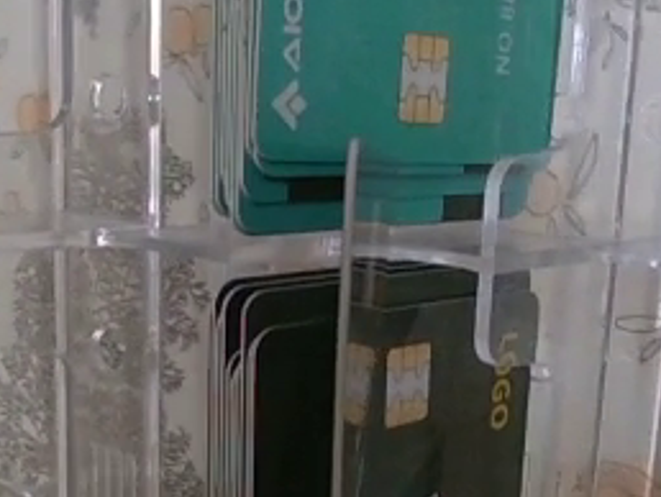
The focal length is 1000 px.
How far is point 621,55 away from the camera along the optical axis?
0.166m

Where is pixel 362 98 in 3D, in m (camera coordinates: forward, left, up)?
(0.119, -0.004, 0.017)

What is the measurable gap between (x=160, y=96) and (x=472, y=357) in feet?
0.405

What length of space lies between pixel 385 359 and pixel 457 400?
15mm

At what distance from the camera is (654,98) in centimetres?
16.3

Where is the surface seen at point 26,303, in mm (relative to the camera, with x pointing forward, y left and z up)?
(271, 83, -15)

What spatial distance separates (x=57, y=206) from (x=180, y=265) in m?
0.046

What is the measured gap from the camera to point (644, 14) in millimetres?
163

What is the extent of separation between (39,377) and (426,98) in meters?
0.181

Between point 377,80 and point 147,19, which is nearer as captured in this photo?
point 377,80

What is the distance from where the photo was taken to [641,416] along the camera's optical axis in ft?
0.553

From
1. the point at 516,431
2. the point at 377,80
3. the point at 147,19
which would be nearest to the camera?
the point at 377,80

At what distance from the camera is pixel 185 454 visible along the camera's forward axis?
0.238 meters

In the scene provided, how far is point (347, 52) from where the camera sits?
4.58 inches

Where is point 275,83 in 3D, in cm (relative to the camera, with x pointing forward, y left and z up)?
(11.2, 0.6, 1.8)

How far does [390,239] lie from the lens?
0.128 meters

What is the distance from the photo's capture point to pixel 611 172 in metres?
0.168

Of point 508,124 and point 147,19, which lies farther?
point 147,19

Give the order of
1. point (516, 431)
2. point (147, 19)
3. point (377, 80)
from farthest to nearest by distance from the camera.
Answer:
point (147, 19)
point (516, 431)
point (377, 80)

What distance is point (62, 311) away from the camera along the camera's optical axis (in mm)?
262
